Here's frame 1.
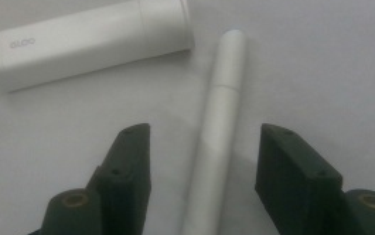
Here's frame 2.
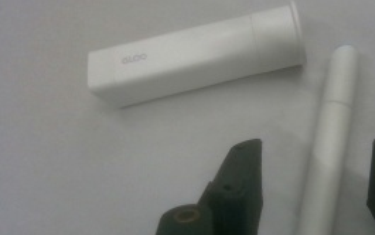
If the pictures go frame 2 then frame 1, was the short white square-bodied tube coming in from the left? no
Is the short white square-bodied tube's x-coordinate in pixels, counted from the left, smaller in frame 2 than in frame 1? no
